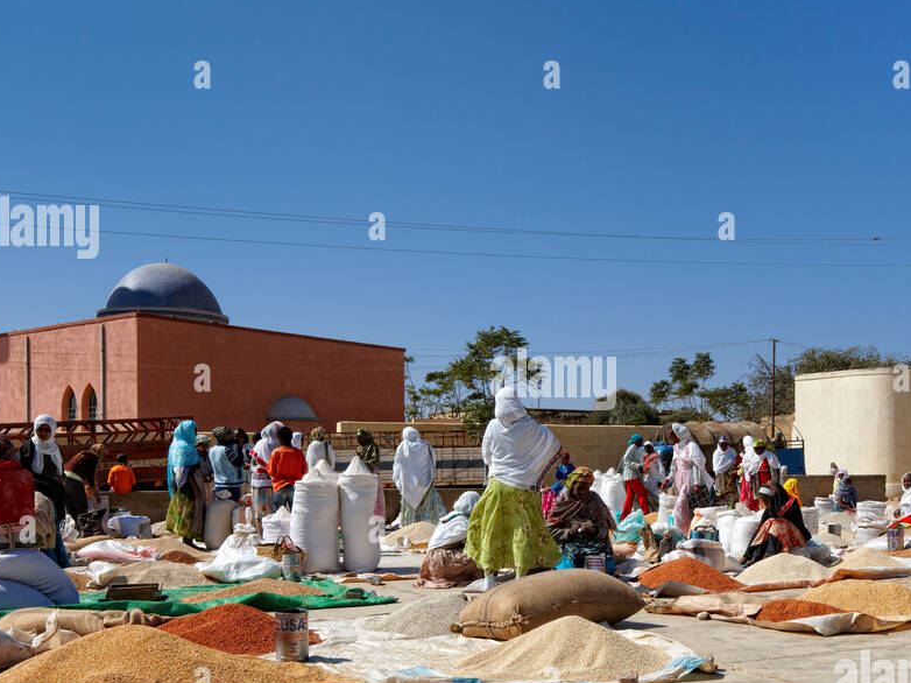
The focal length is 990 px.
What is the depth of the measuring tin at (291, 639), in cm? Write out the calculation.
Edges: (291, 610), (291, 661)
Physical size ≈ 28.4 cm
Size in pixels = 661 − 610 = 51 px
Distance = focal length × physical size ÷ size in pixels = 990 × 28.4 ÷ 51 = 551.3 cm
